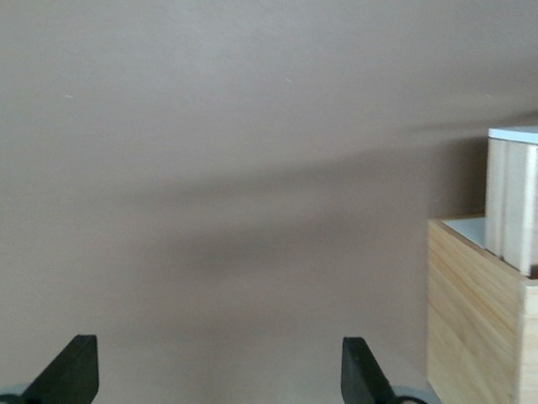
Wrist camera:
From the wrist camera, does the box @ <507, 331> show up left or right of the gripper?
right

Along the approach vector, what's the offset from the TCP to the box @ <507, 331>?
approx. 23.0 cm

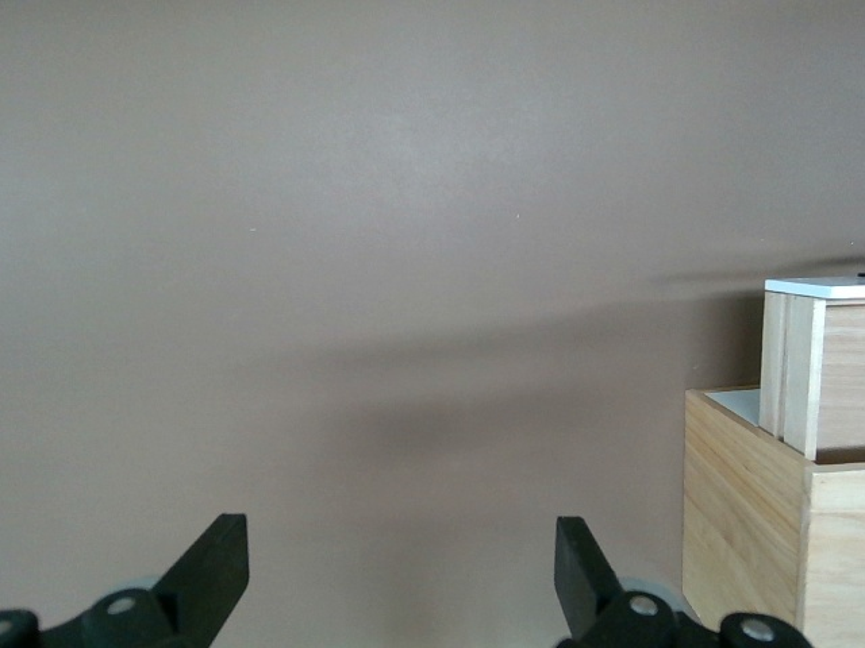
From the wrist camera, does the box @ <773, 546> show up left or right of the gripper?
right

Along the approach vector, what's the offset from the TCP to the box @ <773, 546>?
approx. 25.4 cm

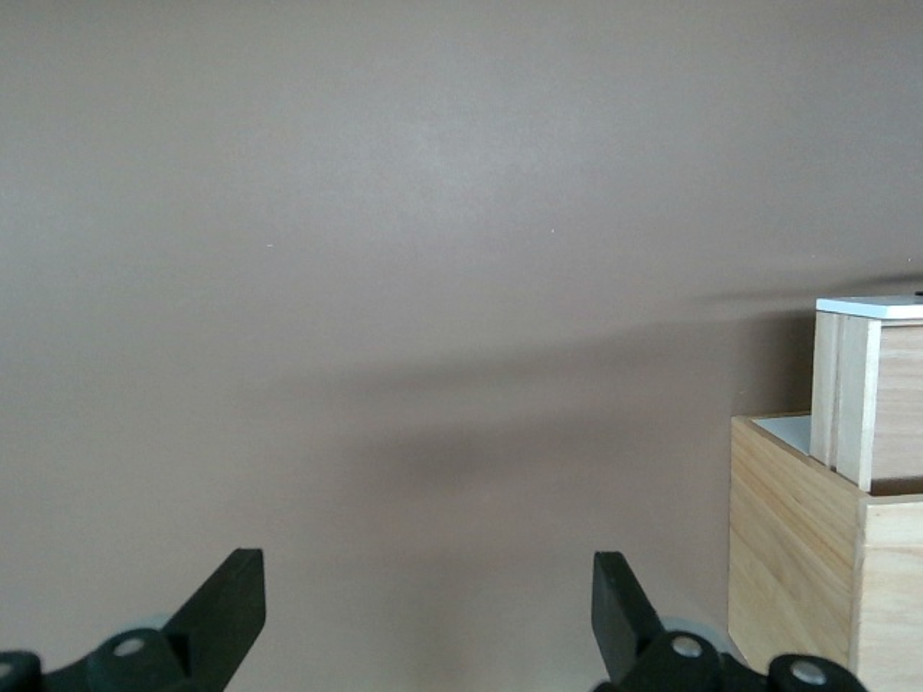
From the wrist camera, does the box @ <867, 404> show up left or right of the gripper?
right

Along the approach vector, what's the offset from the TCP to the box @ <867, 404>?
approx. 23.0 cm

